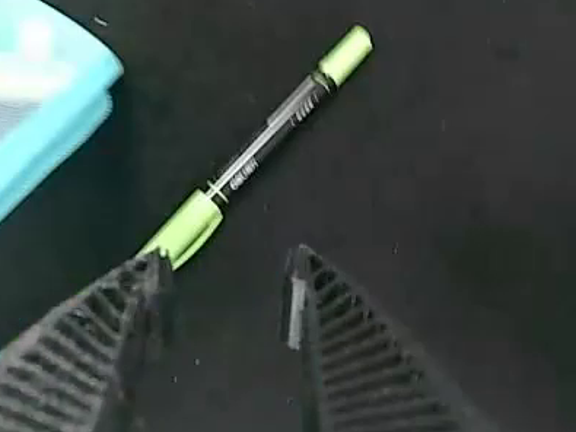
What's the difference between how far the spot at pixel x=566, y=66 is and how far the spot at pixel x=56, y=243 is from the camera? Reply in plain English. 4.5 centimetres more distance.
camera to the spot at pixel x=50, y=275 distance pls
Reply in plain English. Roughly 27.5 centimetres from the viewpoint.
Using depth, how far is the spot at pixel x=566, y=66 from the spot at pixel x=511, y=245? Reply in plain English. 9.2 centimetres or so.
